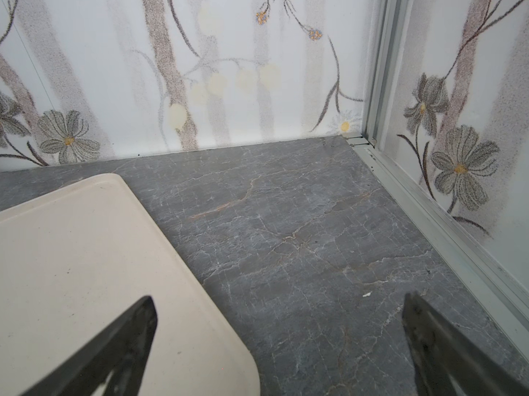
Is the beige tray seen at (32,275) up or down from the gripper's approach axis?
down
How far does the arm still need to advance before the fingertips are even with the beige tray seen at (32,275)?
12.1 cm
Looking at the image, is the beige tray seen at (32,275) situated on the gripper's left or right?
left
